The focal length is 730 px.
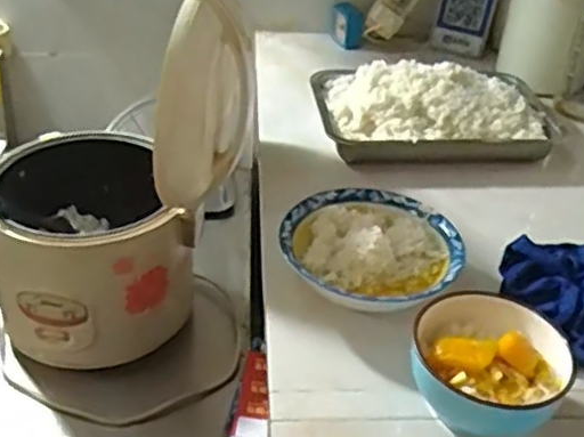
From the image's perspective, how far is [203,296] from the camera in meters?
1.020

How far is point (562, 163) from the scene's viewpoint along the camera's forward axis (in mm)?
1047

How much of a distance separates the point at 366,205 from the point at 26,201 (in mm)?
470

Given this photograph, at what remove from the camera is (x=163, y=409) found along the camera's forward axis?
0.886 meters

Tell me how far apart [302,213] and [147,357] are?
324 millimetres

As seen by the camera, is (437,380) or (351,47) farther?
(351,47)

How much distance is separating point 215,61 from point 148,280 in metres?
0.282

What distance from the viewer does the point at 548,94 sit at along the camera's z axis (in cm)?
106.0

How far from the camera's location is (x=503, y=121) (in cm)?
91.8

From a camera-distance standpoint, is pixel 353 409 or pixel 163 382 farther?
pixel 163 382

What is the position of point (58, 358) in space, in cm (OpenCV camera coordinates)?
(-28.1, 16.9, 89.3)

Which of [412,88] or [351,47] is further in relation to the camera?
[351,47]

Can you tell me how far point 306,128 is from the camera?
1017 millimetres

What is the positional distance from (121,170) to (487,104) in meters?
0.492

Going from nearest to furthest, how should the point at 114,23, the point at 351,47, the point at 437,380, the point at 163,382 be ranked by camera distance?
the point at 437,380 < the point at 163,382 < the point at 351,47 < the point at 114,23

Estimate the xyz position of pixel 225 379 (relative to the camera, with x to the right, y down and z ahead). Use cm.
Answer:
(-8.4, 20.1, 93.1)

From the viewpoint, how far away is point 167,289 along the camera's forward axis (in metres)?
0.896

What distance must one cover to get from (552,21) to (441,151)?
30.8cm

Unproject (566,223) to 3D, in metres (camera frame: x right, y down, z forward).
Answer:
(0.340, 0.006, 0.907)

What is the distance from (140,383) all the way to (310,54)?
0.579 m

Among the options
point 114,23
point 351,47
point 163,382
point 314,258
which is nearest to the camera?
point 314,258

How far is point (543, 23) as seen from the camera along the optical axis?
104.4 centimetres

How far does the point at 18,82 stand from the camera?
124.7 cm
